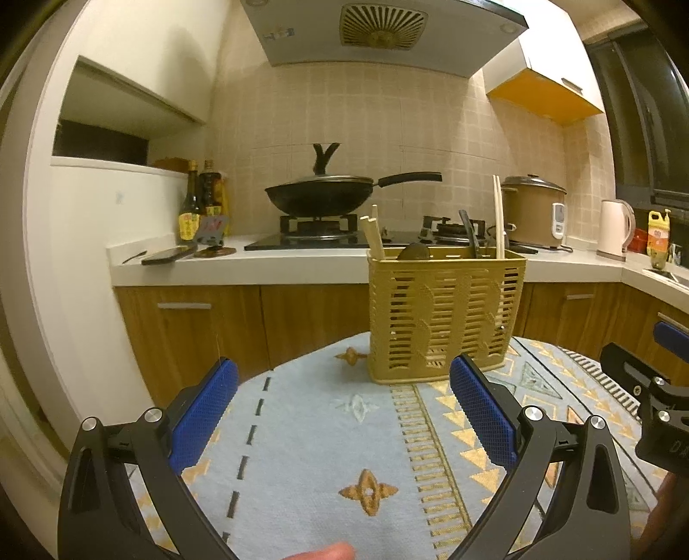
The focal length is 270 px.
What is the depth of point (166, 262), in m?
0.427
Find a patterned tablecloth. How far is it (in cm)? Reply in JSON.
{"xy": [310, 440], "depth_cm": 21.3}
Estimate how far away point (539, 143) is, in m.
0.921
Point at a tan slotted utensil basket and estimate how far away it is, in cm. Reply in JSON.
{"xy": [446, 315], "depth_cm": 26.3}
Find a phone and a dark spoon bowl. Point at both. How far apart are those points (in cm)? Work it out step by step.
Phone: at (166, 255), depth ≈ 46.1 cm
Dark spoon bowl: at (414, 252), depth ≈ 24.3 cm
Difference across the image ≈ 43.7 cm
Depth difference = 46.1 - 24.3 = 21.8 cm
Straight-line distance = √(difference across the image² + depth difference²) = √(43.7² + 21.8²) = 48.8 cm
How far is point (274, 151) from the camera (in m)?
0.934
